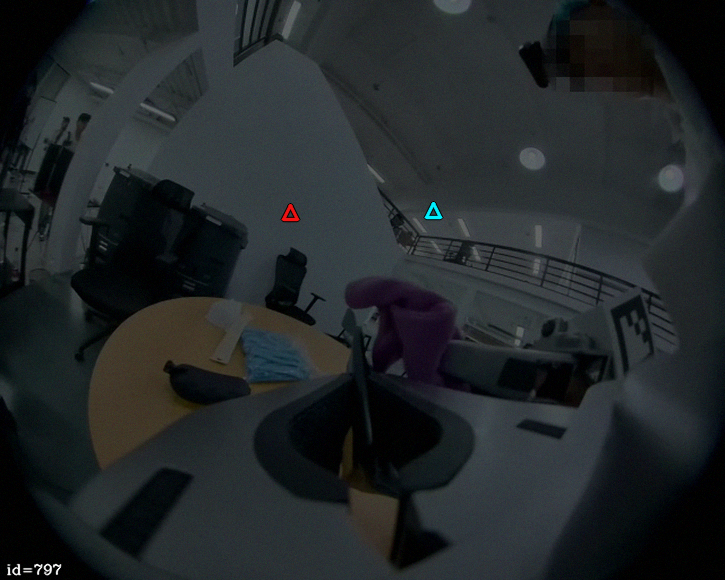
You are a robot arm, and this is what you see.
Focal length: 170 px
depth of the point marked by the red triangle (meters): 1.93
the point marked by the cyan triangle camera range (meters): 5.53
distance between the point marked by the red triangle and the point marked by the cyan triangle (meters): 5.35
